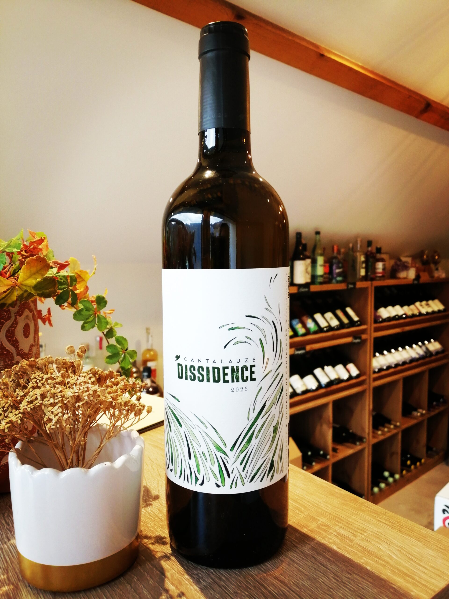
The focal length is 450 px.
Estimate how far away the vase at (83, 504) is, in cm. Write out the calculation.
Edge pixels: (45, 445), (46, 590)
Actual size ~ 8.3 cm
Apparent size = sqrt((46 - 45)**2 + (590 - 445)**2) = 145 px
Distance from the camera = focal length * actual size / apparent size = 450 * 8.3 / 145 = 25.8 cm
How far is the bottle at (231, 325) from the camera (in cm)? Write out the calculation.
Edge pixels: (224, 20), (224, 565)
Actual size ~ 32.9 cm
Apparent size = 565 - 20 = 545 px
Distance from the camera = focal length * actual size / apparent size = 450 * 32.9 / 545 = 27.2 cm
